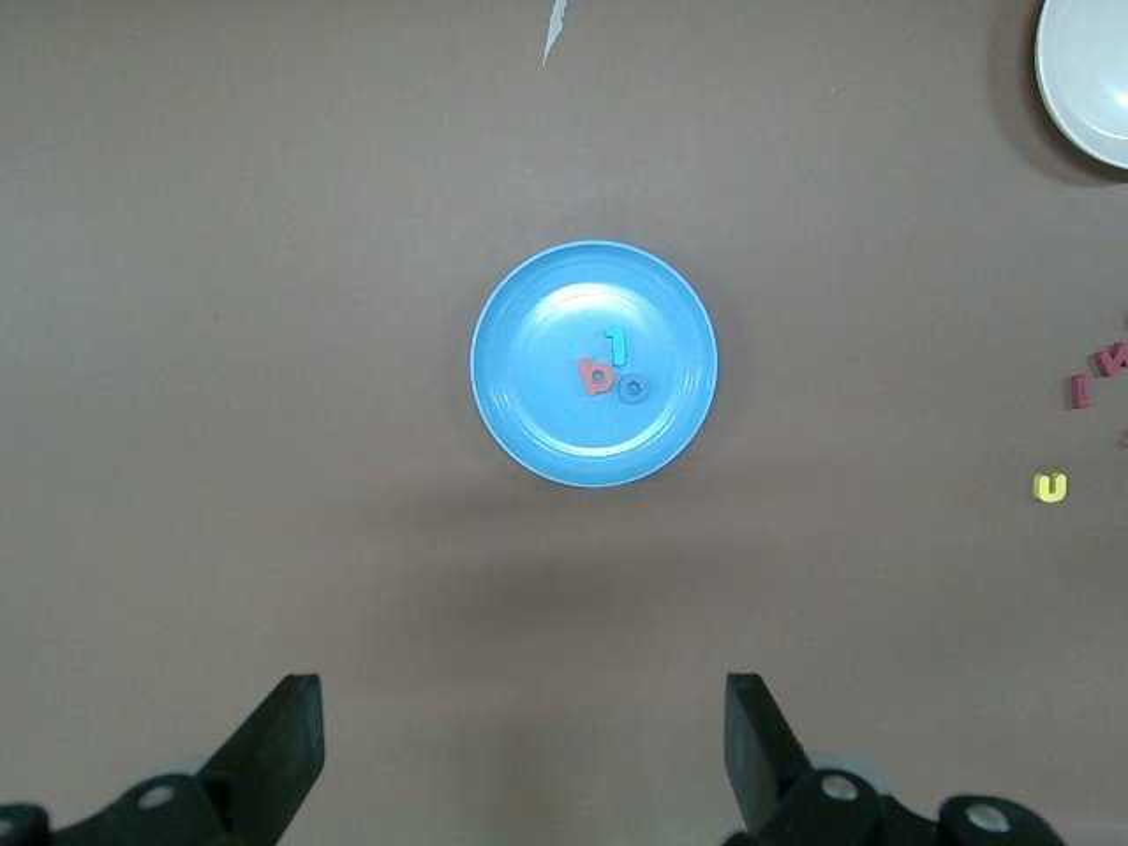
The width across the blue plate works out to 19.7 centimetres.
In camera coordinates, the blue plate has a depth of 56.3 centimetres.
